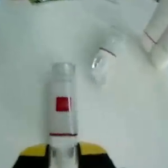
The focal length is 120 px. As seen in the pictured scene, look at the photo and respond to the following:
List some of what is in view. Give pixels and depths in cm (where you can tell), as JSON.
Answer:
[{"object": "tall white tube", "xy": [166, 5]}, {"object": "red square label", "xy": [63, 107], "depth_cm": 11.5}, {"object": "white table", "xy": [1, 64], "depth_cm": 15.0}]

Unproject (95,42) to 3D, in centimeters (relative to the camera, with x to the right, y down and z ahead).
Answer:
(2.3, -7.6, 20.6)

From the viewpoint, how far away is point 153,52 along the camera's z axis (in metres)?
0.212

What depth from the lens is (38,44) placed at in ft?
0.592

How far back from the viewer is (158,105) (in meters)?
0.174

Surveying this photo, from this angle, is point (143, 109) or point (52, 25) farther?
point (52, 25)

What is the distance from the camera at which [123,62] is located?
19.7 centimetres

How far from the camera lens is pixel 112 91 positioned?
0.166 m

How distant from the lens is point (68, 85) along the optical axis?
128mm

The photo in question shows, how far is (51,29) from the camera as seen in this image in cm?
20.3

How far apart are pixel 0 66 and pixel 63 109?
12.7 cm

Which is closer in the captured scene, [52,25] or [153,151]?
[153,151]

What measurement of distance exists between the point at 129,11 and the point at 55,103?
1.258 ft

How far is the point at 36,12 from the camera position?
0.228 meters

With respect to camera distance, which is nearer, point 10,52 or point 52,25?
point 10,52

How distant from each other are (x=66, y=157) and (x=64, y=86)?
74mm

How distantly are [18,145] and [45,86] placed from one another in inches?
3.27

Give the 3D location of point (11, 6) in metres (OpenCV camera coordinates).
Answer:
(-0.194, -0.232, 0.237)
